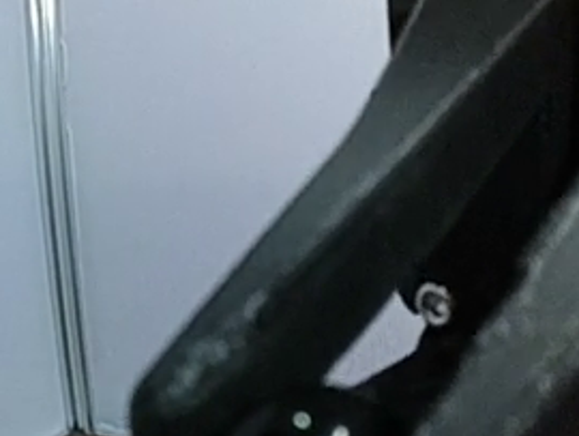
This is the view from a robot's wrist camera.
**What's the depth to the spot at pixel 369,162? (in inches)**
Approximately 2.4 inches

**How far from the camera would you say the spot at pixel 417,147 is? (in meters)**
Approximately 0.062 meters

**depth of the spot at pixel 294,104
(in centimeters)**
Approximately 78.5 centimeters

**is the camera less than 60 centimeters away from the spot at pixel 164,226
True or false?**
False

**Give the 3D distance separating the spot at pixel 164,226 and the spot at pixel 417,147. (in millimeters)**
Approximately 814 millimeters

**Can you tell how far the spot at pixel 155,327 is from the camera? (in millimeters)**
Approximately 879 millimeters

